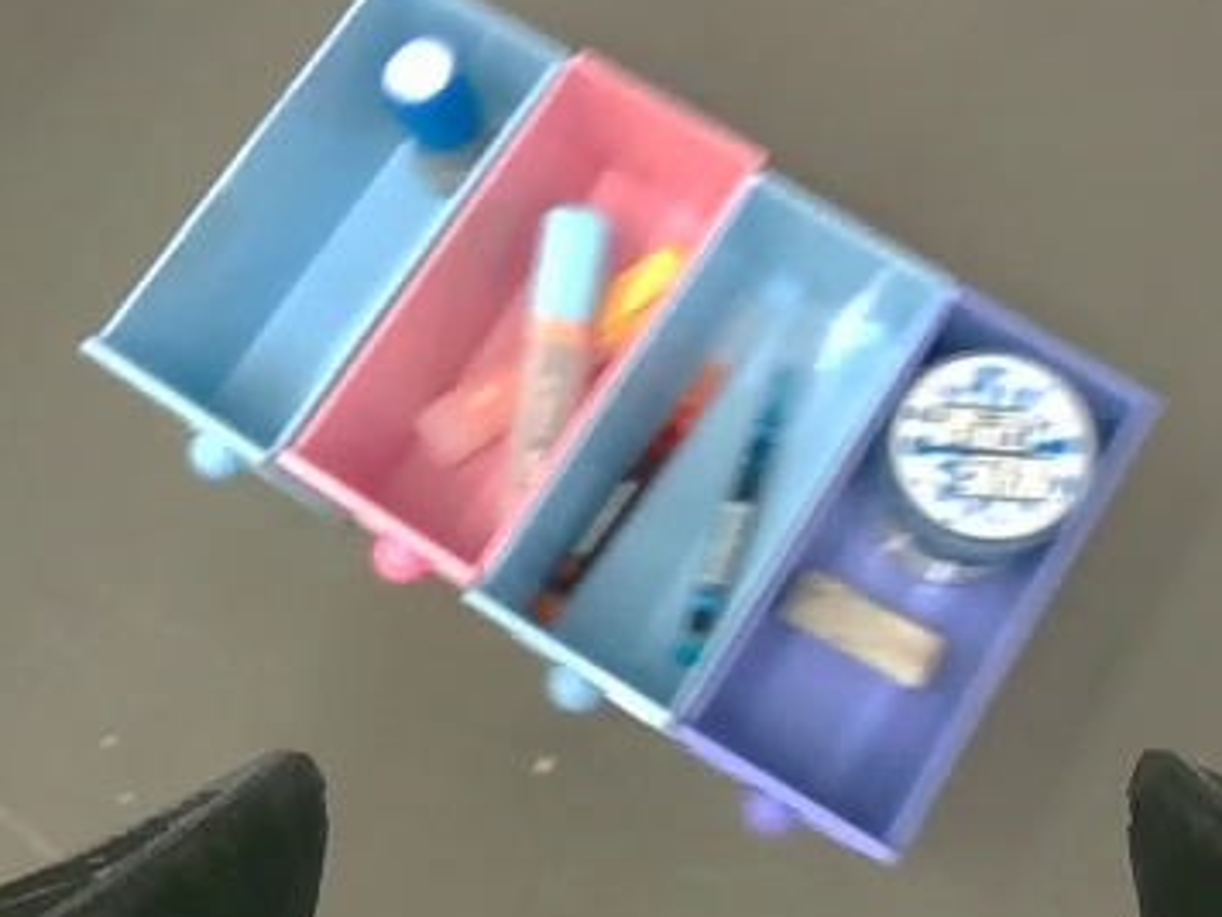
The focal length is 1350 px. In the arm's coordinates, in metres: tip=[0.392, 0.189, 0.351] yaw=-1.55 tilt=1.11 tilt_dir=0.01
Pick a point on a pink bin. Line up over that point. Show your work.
Pink bin: at (609, 145)
Going straight down, the gripper lands at: (713, 873)
Offset right in the picture ≈ -0.040 m
Offset up in the picture ≈ 0.259 m
Picture right, in the arm's axes = (cos(yaw), sin(yaw)) = (cos(-1.55), sin(-1.55)) = (0.021, -1.000)
Picture up, in the arm's axes = (-sin(yaw), cos(yaw)) = (1.000, 0.021)
Move = offset right × picture right + offset up × picture up = -0.040 × (0.021, -1.000) + 0.259 × (1.000, 0.021) = (0.258, 0.045) m
Goal = tip + move = (0.392, 0.189) + (0.258, 0.045) = (0.650, 0.234) m
Length of the move = √(0.258² + 0.045²) = 0.262 m
Lined up to begin with (within 0.02 m)? 0.262 ≥ 0.02, so no
